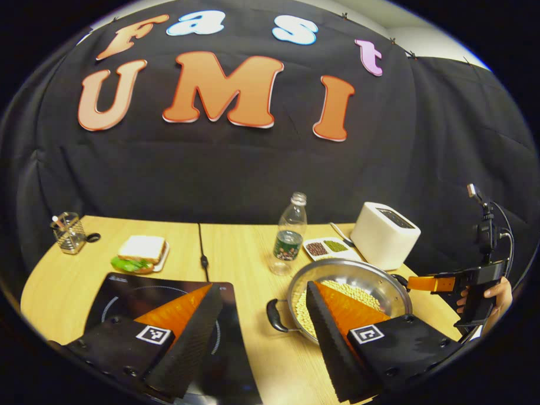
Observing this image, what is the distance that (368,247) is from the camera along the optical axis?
54.2 cm

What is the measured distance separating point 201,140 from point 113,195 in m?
0.408

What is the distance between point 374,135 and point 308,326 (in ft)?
2.572

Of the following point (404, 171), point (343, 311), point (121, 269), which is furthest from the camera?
point (404, 171)

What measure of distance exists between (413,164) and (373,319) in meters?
1.064

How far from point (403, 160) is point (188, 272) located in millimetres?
1051

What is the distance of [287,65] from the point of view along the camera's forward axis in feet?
1.494

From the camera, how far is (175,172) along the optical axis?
21.51 inches

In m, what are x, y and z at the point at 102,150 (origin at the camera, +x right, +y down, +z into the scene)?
(-0.566, -0.205, 0.427)

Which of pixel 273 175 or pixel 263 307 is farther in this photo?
pixel 273 175

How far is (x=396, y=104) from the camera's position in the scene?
0.599 meters

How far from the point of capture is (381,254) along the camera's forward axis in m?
0.476

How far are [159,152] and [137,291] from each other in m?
0.455

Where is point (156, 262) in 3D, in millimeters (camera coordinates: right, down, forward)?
(-260, 160, 356)

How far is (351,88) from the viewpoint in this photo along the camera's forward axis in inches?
20.84

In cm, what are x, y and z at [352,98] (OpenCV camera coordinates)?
(31.4, -43.5, 55.1)

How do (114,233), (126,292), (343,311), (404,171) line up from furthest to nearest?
(404,171), (114,233), (126,292), (343,311)

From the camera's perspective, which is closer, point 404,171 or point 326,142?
point 326,142

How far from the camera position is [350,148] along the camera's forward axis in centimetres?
65.6

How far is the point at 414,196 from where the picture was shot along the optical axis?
795mm

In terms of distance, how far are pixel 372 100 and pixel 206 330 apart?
2.854 feet

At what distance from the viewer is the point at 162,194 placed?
0.574 metres

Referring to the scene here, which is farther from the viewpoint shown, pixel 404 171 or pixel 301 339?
pixel 404 171
